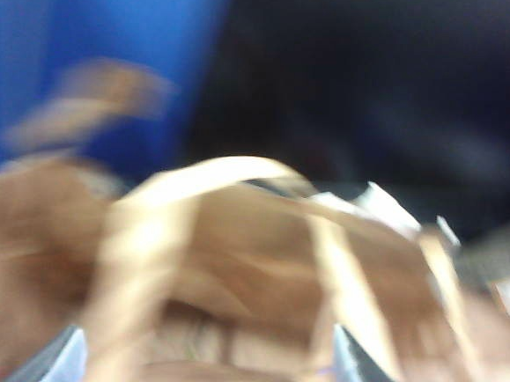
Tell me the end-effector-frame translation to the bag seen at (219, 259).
0.013 meters to the left; 0.137 meters down; 0.181 meters forward
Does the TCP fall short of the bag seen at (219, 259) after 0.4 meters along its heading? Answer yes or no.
no
